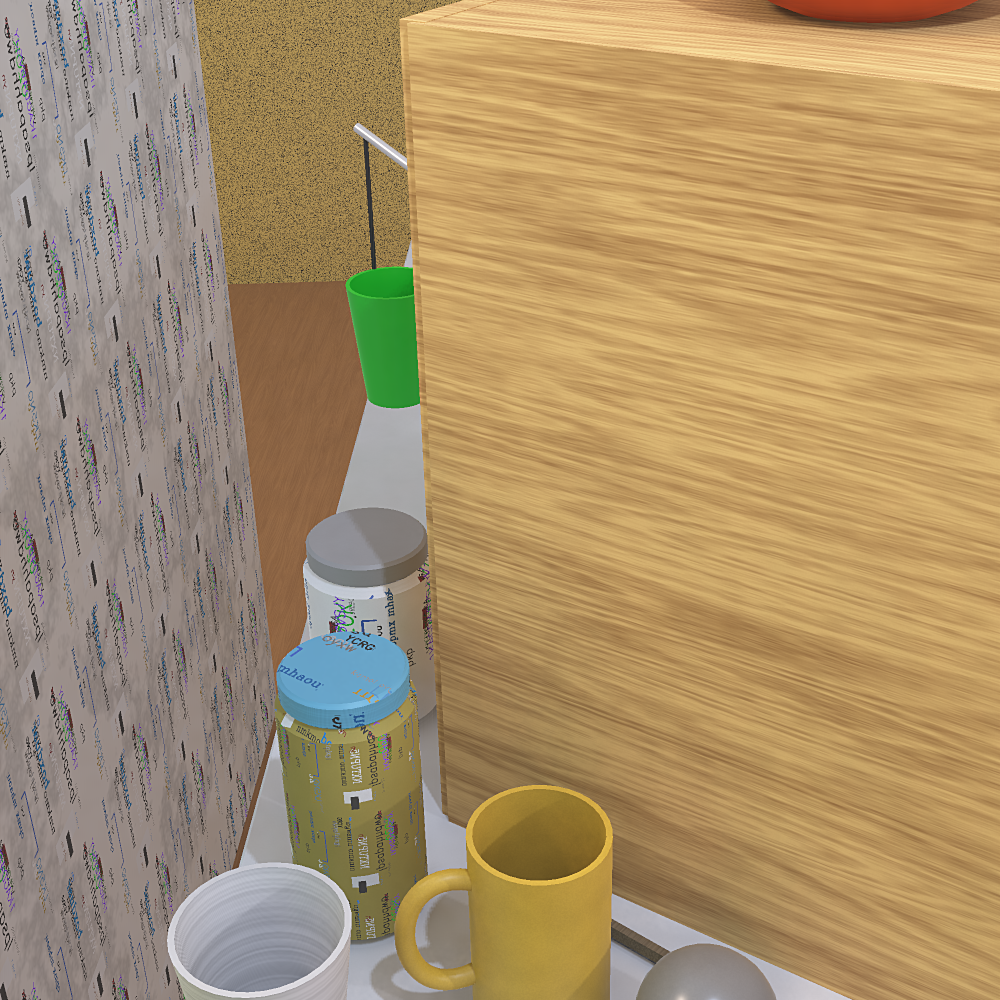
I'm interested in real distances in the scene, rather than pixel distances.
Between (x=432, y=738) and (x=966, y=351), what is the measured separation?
1.539 ft

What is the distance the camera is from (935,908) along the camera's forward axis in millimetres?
671

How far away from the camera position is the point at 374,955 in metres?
0.758

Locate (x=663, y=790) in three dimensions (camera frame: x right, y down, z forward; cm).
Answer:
(8.2, 14.6, 73.8)

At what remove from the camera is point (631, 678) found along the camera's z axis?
71.8cm

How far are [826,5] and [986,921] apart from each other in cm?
40.3

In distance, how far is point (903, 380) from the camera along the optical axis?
0.570m

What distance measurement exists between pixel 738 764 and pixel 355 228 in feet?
10.416

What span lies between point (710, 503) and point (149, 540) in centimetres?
99.7

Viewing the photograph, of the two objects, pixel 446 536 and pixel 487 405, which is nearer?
pixel 487 405

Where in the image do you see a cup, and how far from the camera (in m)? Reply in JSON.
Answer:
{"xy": [386, 334], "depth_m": 1.093}

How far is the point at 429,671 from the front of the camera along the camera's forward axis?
0.914m

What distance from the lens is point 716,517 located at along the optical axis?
25.52 inches

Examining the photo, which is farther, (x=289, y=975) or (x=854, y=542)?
(x=289, y=975)

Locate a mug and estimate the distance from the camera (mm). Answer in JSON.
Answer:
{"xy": [522, 916], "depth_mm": 659}

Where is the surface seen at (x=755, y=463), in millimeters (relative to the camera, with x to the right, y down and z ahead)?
(109, -16, 625)

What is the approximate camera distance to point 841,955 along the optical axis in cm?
71.7

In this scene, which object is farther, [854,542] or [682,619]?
[682,619]

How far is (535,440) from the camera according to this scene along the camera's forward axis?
688 mm
